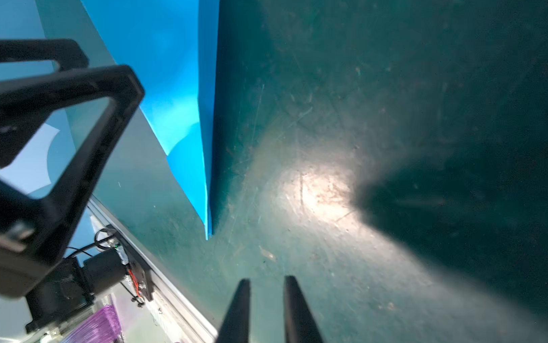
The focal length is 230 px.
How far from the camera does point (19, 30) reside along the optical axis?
0.45 meters

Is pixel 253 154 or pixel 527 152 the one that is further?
pixel 253 154

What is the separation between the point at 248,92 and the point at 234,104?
0.02m

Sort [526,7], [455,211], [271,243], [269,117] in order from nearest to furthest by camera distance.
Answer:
[526,7]
[455,211]
[269,117]
[271,243]

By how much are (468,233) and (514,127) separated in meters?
0.04

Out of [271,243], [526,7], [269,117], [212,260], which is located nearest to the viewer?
[526,7]

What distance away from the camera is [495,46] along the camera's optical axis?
0.07 metres

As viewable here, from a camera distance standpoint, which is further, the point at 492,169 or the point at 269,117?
the point at 269,117

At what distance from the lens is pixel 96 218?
23.12 inches

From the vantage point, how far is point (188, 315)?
310 millimetres

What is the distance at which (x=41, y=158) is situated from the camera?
0.53 meters

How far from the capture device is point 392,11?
3.31 inches

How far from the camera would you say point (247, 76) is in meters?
0.14

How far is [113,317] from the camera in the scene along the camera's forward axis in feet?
2.61

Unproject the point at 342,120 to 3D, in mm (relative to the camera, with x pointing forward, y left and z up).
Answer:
(107, -32, 22)

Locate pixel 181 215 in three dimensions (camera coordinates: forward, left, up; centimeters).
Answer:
(24.6, 10.2, -4.5)

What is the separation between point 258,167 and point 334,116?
0.199 ft

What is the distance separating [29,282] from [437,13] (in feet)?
0.56

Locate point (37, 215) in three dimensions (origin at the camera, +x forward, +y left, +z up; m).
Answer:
(0.076, 0.084, -0.015)

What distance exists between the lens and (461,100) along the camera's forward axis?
80 millimetres

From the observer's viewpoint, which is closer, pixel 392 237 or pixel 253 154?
pixel 392 237

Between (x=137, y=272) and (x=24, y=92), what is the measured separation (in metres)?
0.41

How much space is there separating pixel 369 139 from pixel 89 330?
1.08m
